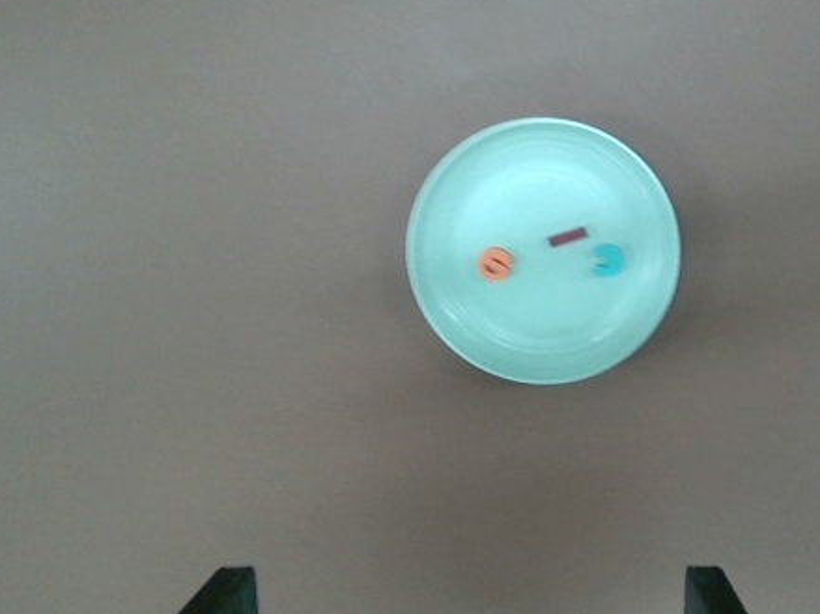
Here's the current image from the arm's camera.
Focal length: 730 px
Query: How far is the green plate located at (544, 189) in front of your fingers, counting only the gripper's forward direction?
A: 15.1 inches
B: 9.3 inches
Result: A
Query: Move the jaws to point at the green plate located at (544, 189): how far each way?
A: left by 1.1 inches, down by 4.6 inches
B: right by 1.1 inches, up by 4.6 inches
C: right by 1.1 inches, down by 4.6 inches
D: left by 1.1 inches, up by 4.6 inches
Result: B
